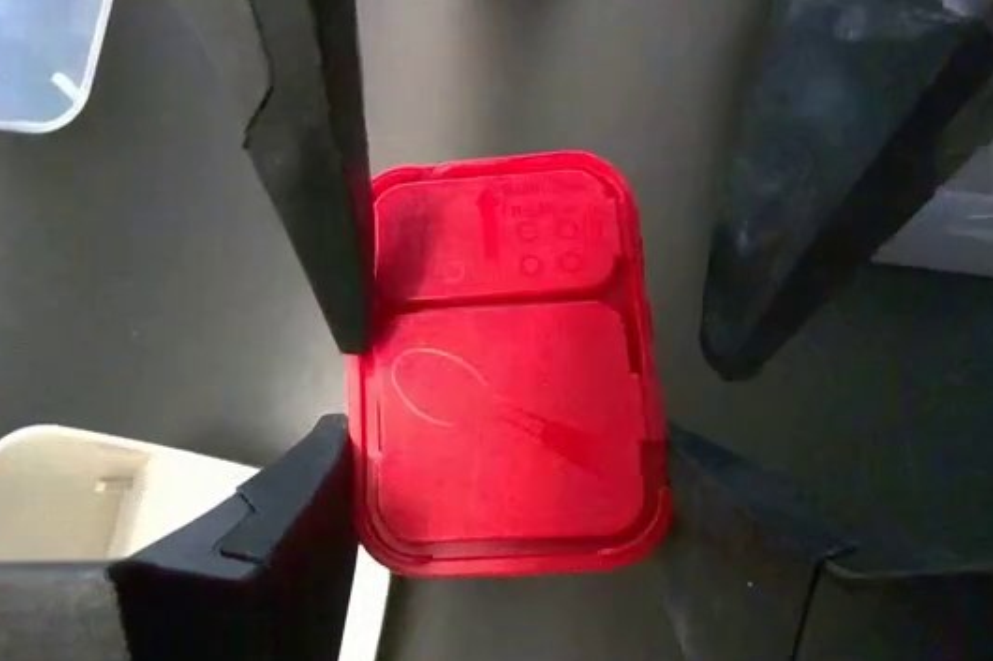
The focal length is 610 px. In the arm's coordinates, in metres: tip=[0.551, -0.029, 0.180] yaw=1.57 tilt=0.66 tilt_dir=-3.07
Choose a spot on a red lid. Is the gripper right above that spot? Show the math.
Red lid: at (510, 420)
Where the gripper would land: (494, 445)
Offset right in the image ≈ 0.002 m
Offset up in the image ≈ 0.001 m
Image right, in the arm's axes = (cos(yaw), sin(yaw)) = (cos(1.57), sin(1.57)) = (0.001, 1.000)
Image up, in the arm's axes = (-sin(yaw), cos(yaw)) = (-1.000, 0.001)
Move = offset right * image right + offset up * image up = 0.002 * (0.001, 1.000) + 0.001 * (-1.000, 0.001) = (-0.001, 0.002) m
New position = tip + move = (0.551, -0.029) + (-0.001, 0.002) = (0.550, -0.027) m
Distance to move = sqrt((-0.001)^2 + 0.002^2) = 0.002 m
Lined up (within 0.02 m)? 0.002 < 0.02, so yes
